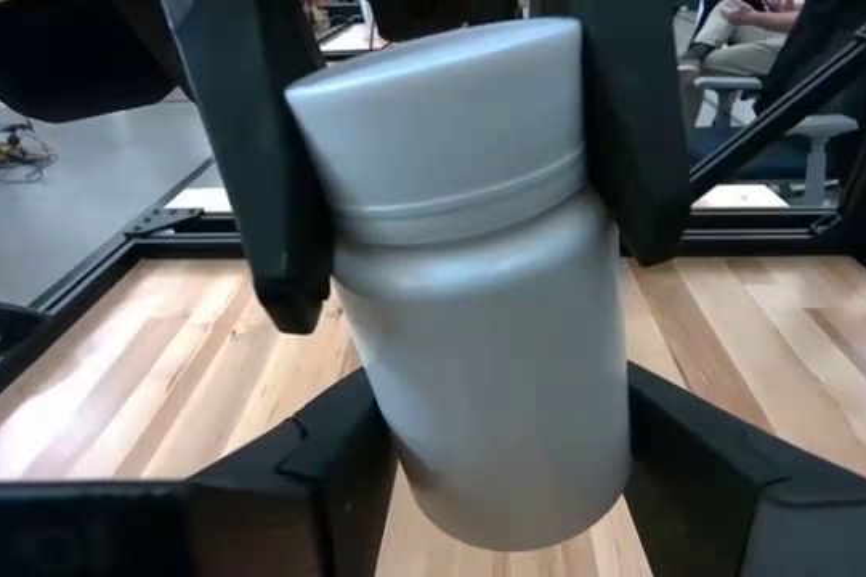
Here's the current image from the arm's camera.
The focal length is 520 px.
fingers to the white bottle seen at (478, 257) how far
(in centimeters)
Around 5.8 centimeters to the white bottle seen at (478, 257).
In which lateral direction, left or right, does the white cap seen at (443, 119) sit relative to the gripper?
Pretty sure it's left.
